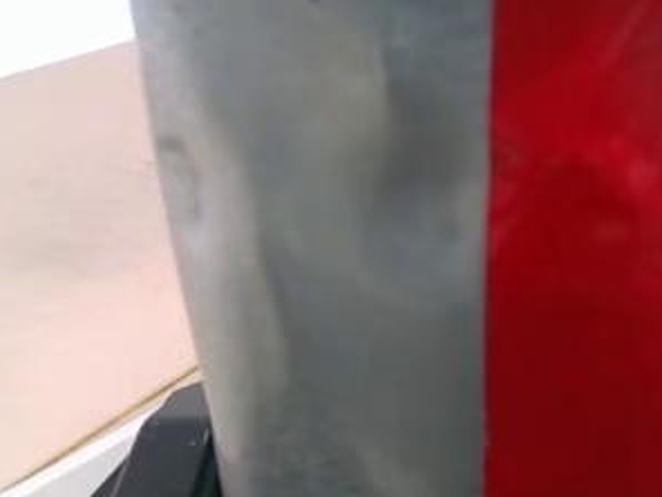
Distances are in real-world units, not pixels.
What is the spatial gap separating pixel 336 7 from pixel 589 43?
0.02 meters

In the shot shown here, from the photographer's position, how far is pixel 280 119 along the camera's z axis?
6.0 centimetres

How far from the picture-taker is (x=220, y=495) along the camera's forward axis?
0.07 metres

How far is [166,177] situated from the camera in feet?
0.21

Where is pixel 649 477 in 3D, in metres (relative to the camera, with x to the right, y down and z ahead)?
(0.020, 0.014, 0.053)

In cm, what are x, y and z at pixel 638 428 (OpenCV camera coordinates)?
(1.9, 1.1, 5.3)

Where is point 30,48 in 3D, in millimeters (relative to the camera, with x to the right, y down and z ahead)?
(-218, -145, 682)

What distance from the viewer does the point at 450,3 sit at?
0.06 metres

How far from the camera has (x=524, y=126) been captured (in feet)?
0.19

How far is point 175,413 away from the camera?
0.08 metres

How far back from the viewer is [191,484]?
68mm

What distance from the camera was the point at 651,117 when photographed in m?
0.06

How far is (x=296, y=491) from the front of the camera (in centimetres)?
5.8
